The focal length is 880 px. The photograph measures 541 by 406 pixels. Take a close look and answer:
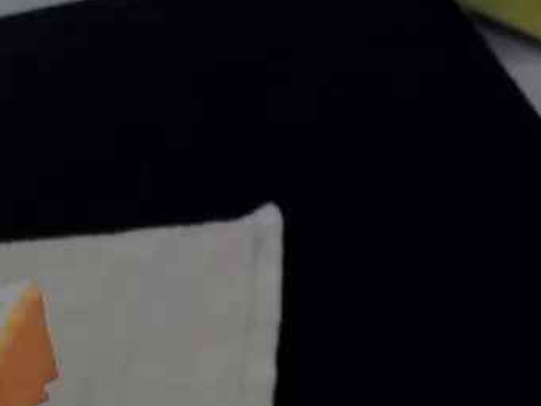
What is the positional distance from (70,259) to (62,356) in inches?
3.11

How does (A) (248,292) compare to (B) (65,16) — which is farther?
(B) (65,16)

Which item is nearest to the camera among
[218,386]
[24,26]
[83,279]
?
[218,386]

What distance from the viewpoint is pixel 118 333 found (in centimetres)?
41.2

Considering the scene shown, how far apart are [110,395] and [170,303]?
6.6 centimetres

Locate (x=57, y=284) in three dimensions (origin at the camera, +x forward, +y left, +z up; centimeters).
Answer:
(45.2, 11.4, -4.4)

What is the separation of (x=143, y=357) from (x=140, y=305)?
4.0cm

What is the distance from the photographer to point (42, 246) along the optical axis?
484 mm

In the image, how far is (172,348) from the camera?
1.309 ft

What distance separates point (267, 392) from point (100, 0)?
580 mm

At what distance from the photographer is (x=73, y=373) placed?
15.43 inches

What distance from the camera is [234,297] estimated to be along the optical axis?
42.4 cm

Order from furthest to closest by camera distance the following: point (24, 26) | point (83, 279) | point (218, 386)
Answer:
point (24, 26)
point (83, 279)
point (218, 386)

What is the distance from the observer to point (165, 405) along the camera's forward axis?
36.7cm

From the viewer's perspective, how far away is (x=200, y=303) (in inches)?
16.63

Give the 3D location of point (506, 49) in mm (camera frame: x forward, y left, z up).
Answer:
(663, -184, 120)

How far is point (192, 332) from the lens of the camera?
406 millimetres

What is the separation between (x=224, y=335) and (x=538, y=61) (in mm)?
369

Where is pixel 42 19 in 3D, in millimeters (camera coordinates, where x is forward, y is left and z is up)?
(826, 230, 178)

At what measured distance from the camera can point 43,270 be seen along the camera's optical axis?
1.522 feet

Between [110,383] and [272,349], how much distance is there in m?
0.076

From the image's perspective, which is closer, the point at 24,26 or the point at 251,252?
the point at 251,252
